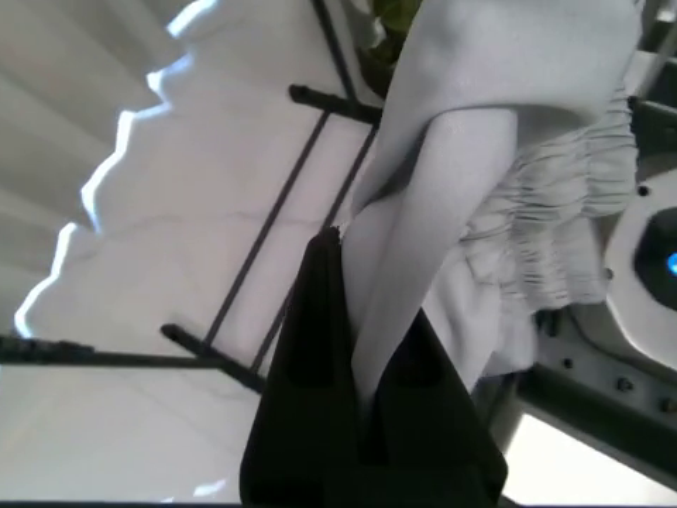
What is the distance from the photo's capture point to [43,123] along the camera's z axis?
1.104 metres

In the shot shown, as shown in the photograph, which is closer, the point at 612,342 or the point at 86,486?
the point at 612,342

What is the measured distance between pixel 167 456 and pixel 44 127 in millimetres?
886

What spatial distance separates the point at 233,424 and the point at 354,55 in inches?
36.72

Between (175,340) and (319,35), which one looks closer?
(175,340)

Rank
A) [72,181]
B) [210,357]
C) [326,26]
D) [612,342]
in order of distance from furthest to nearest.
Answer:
[72,181]
[210,357]
[326,26]
[612,342]

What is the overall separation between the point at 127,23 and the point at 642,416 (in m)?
1.373

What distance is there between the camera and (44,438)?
1.169 m

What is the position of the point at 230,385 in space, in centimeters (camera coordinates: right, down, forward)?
(-26.3, 32.2, 109.7)

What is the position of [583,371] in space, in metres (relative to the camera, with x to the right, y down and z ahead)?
(0.157, 0.076, 0.304)

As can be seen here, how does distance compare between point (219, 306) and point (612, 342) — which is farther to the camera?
point (219, 306)

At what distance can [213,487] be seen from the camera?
104.5 cm

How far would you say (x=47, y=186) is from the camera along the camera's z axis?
3.854ft

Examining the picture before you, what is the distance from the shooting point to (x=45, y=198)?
1.168 m

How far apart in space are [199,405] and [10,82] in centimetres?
87.9

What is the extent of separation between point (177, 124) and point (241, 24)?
368 mm

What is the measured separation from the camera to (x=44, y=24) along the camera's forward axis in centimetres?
99.6

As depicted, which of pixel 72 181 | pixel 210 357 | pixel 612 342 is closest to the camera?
pixel 612 342

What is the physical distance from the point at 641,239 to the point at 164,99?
1356 millimetres

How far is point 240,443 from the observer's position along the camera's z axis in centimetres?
106.0

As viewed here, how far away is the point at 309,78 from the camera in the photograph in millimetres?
1269

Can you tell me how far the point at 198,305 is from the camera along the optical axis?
3.841ft

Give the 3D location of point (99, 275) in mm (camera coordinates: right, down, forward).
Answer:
(-682, 63, 1258)
